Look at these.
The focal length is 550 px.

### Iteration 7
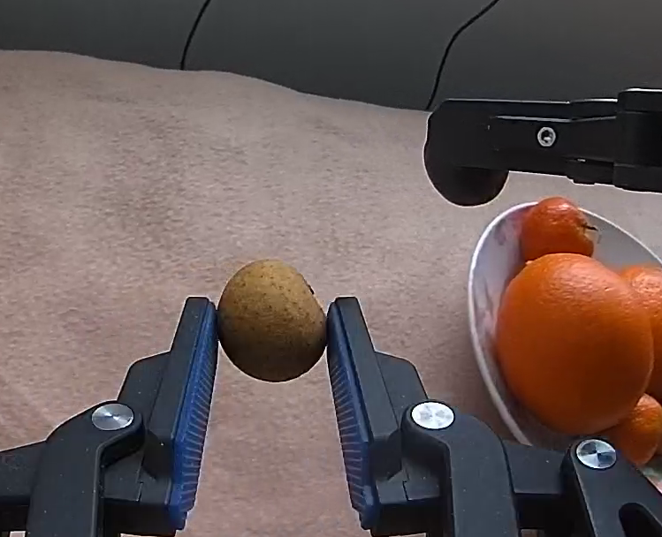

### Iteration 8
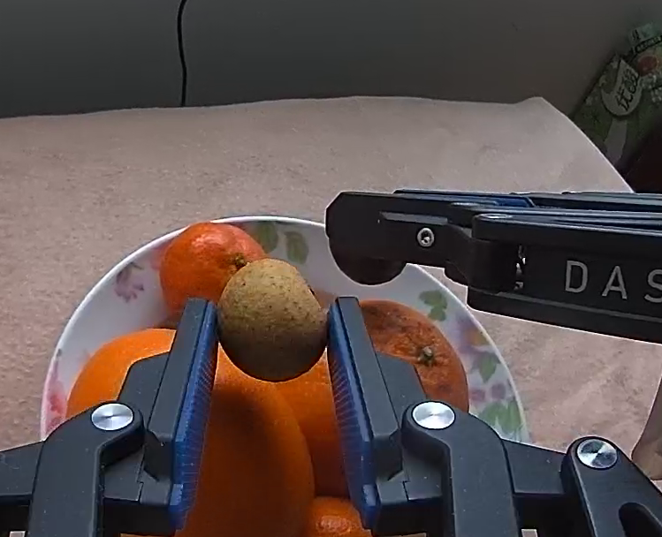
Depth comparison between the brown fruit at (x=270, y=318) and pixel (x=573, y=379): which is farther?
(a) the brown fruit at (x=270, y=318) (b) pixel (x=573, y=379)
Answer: (b) pixel (x=573, y=379)
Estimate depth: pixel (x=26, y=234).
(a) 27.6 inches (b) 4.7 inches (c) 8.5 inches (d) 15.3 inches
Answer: (c) 8.5 inches
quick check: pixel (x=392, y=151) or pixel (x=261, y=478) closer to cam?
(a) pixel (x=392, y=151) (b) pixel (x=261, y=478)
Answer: (b) pixel (x=261, y=478)
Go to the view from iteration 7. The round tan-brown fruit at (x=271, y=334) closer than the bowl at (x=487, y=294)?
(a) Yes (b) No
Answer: (a) Yes
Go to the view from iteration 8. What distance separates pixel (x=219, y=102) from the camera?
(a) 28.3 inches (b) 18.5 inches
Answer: (b) 18.5 inches
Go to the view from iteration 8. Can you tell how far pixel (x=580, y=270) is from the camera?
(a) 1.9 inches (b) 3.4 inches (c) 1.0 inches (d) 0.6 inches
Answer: (b) 3.4 inches
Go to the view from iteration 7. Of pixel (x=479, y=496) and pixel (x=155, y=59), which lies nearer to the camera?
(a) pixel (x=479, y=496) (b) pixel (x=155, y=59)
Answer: (a) pixel (x=479, y=496)
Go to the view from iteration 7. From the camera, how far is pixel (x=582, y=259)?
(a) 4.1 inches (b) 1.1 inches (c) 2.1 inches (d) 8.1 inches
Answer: (d) 8.1 inches
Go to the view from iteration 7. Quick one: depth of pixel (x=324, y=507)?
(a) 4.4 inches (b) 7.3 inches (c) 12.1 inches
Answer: (b) 7.3 inches
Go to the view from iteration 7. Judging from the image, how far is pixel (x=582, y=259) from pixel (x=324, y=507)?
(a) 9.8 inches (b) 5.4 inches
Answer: (b) 5.4 inches
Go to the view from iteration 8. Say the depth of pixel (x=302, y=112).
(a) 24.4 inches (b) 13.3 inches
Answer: (b) 13.3 inches
